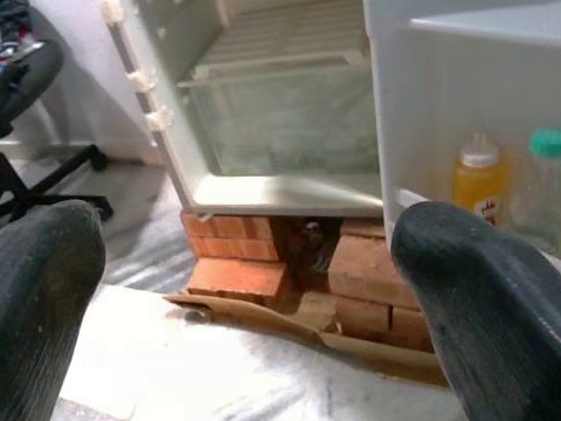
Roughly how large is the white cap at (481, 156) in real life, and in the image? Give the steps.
Real size: about 3.3 cm
Edges: (466, 143), (492, 165)
Size in the image = sqrt((492 - 466)^2 + (165 - 143)^2) = 34 px
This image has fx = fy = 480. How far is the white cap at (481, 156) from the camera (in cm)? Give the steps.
Distance = focal length * real size / size in the image = 480 * 3.3 / 34 = 46.6 cm
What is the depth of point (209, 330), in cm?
92.8
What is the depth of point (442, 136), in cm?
50.4
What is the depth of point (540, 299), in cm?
6.3
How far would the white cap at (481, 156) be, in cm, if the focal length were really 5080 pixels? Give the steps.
Distance = focal length * real size / size in the image = 5080 * 3.3 / 34 = 493.1 cm
